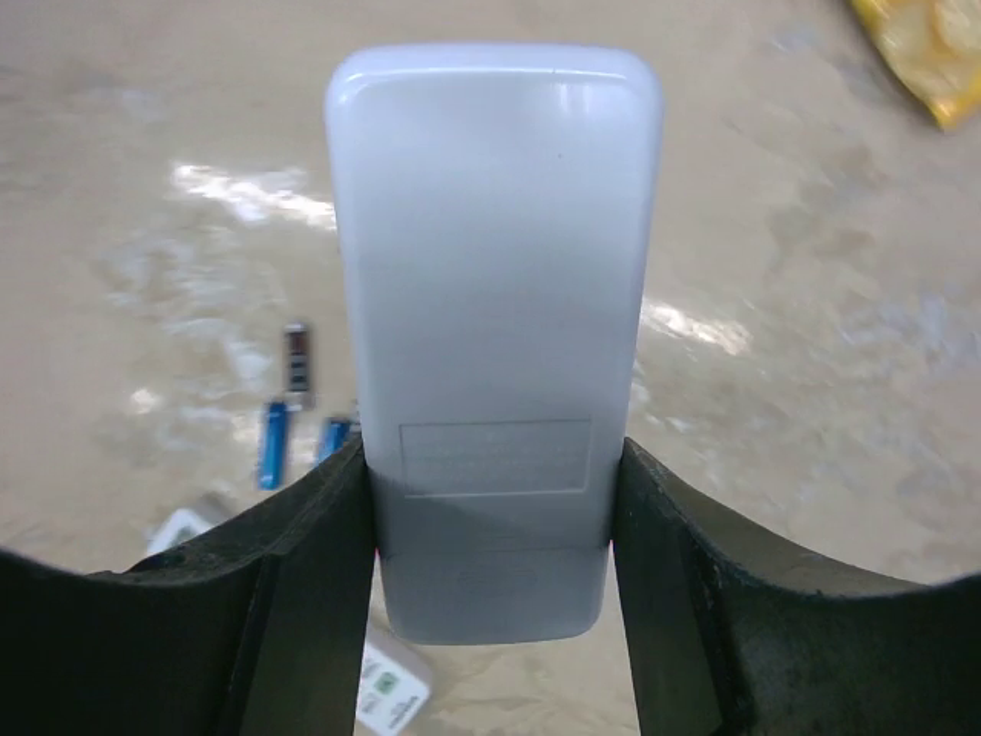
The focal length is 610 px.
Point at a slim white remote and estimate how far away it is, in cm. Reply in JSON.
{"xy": [495, 167], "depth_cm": 9.2}
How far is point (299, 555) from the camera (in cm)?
8.2
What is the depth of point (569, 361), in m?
0.108
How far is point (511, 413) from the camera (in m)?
0.112
